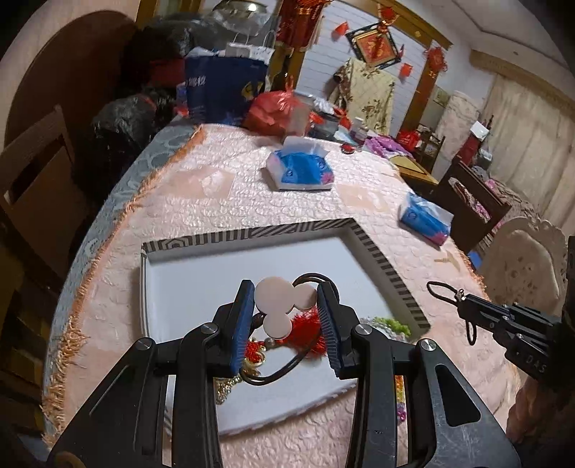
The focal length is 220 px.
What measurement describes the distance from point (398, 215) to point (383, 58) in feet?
9.667

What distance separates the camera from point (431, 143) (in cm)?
258.0

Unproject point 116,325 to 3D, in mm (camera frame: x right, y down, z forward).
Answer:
(-193, 103, 186)

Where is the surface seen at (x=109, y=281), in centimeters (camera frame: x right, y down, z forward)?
(-22.9, 6.0, 22.0)

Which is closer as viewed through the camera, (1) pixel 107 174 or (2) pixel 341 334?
(2) pixel 341 334

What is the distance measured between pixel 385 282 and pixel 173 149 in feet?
1.838

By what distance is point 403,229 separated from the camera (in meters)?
0.458

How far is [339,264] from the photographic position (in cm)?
33.3

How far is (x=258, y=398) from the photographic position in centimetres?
17.8

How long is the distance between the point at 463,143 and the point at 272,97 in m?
3.474

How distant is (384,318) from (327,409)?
0.153 meters

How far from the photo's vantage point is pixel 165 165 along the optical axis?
426 mm

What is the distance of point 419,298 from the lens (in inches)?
12.57

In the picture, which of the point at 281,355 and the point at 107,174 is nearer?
the point at 281,355

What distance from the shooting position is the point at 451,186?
2.757ft

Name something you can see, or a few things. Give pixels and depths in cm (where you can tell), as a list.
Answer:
- striped tray [381, 259]: 32.0 cm
- black cord [284, 370]
- white mouse-shaped pendant [274, 301]: 11.7 cm

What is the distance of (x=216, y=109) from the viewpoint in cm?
64.7

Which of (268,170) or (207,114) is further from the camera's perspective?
(207,114)
